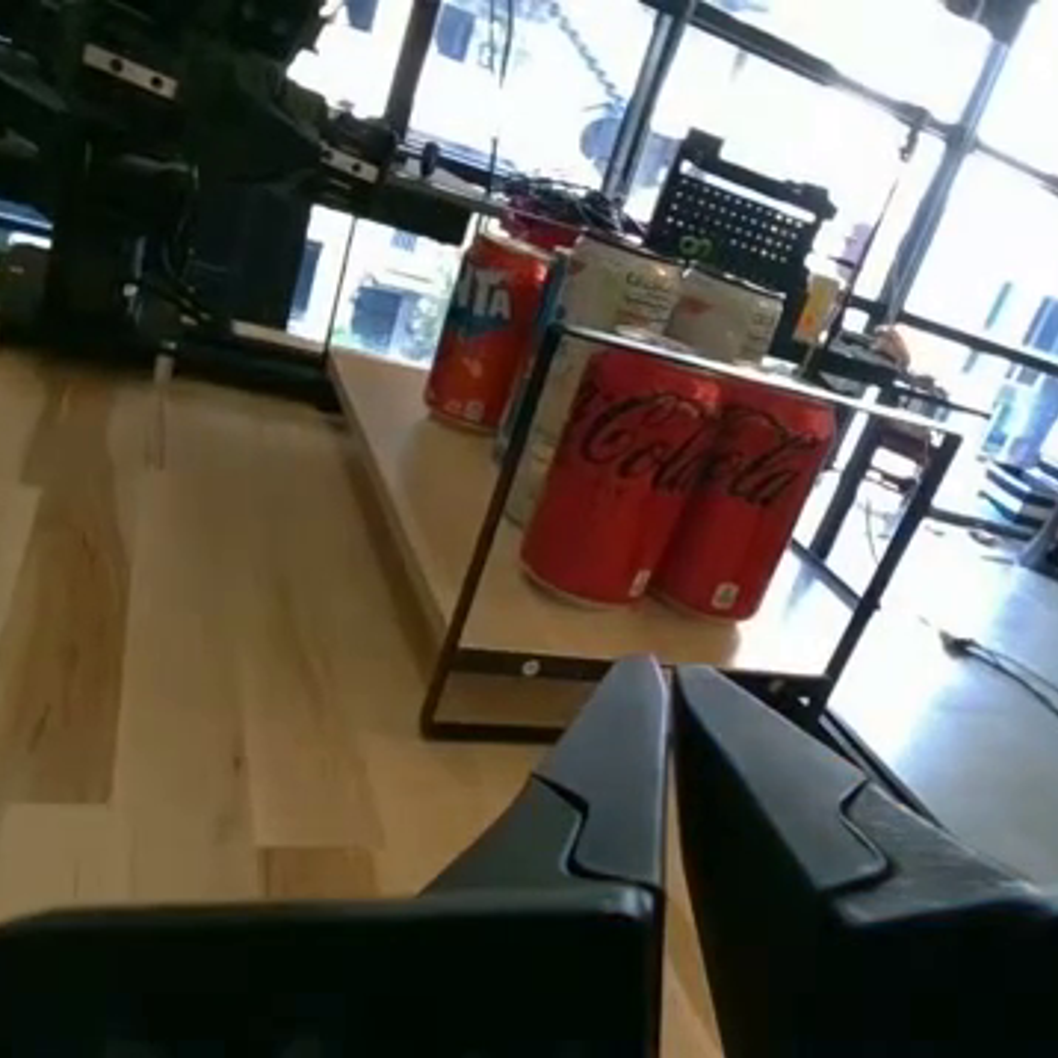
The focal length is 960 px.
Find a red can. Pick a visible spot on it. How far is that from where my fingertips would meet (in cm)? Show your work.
Where the fingertips would meet: at (688, 698), depth ~ 10.9 cm
Red can: at (483, 344), depth ~ 61.3 cm
Forward = object depth - fingertip depth = 61.3 - 10.9 = 50.4 cm
Right of the fingertips ~ -8.2 cm
Down from the fingertips ~ -14.1 cm
Total distance = sqrt(forward**2 + right**2 + down**2) = sqrt(50.4**2 + (-8.2)**2 + (-14.1)**2) = 53.0 cm
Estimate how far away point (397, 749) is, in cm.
38.6
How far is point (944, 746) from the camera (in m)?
2.583
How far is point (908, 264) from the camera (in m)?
4.065
